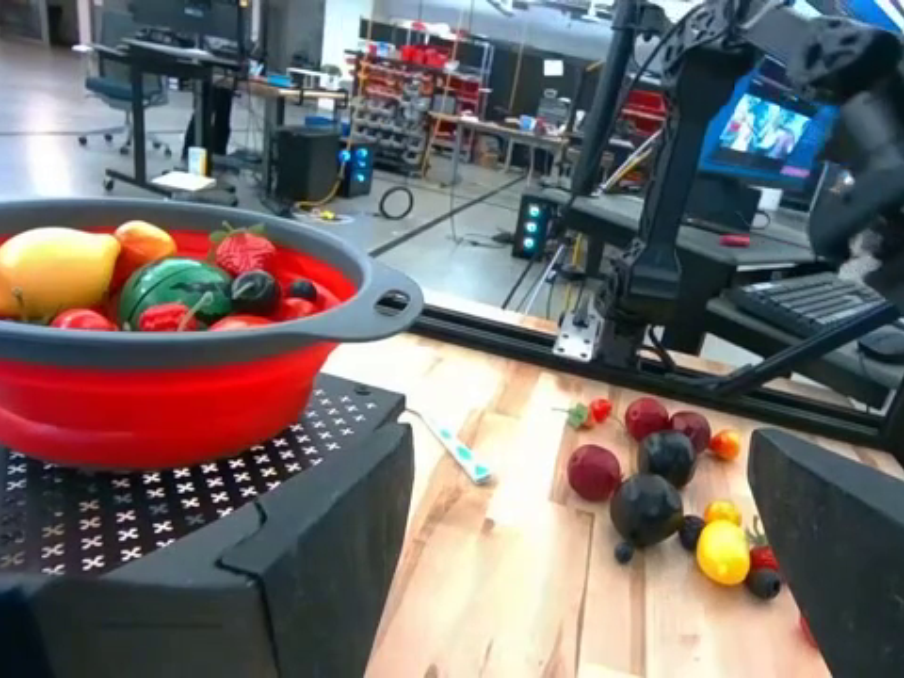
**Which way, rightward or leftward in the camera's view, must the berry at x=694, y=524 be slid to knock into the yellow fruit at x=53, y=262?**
leftward

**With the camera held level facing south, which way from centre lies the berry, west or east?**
west

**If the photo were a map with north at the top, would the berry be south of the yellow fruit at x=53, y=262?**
yes

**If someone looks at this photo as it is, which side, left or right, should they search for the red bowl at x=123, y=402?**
left

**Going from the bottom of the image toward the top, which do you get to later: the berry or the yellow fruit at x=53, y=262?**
the yellow fruit

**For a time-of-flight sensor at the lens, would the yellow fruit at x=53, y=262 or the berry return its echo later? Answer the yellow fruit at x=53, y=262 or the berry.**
the berry

